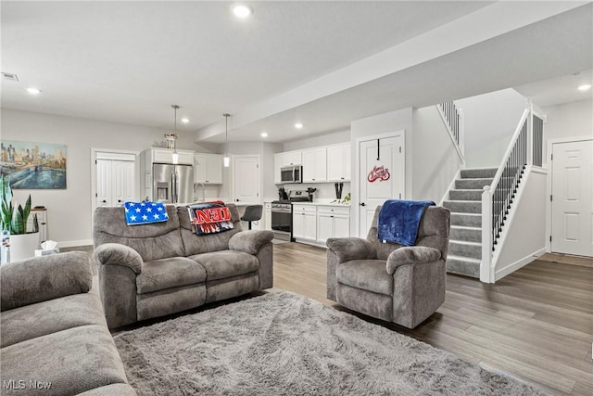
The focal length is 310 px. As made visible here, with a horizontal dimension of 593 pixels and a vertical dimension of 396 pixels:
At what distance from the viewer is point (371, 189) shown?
5.24 m

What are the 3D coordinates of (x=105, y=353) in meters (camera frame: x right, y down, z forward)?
(-0.73, 0.60, 1.20)

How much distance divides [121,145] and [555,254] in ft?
28.2

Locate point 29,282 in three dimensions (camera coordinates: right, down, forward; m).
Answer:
(-1.48, 0.47, 1.73)

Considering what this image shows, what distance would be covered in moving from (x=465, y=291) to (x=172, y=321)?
3.05 m

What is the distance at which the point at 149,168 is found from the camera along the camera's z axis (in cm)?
662

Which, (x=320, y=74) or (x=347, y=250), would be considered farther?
(x=320, y=74)

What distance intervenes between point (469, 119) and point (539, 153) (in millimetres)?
1585

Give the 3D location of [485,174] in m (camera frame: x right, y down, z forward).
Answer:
(3.43, -0.42, 5.68)

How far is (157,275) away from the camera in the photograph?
2.62m

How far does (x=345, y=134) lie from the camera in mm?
6715

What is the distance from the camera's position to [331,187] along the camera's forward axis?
704cm

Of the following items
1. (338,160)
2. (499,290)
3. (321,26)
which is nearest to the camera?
(321,26)

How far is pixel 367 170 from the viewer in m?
5.32

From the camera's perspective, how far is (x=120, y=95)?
4.85m

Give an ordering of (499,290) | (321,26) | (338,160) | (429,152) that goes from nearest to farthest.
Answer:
(321,26) < (499,290) < (429,152) < (338,160)

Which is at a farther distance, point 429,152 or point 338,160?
point 338,160

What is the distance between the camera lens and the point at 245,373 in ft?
6.16

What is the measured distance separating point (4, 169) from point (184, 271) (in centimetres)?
512

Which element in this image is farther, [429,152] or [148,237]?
[429,152]

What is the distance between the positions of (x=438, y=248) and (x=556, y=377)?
3.80 feet

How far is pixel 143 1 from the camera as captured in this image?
8.18ft

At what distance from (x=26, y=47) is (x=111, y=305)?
2.88 meters
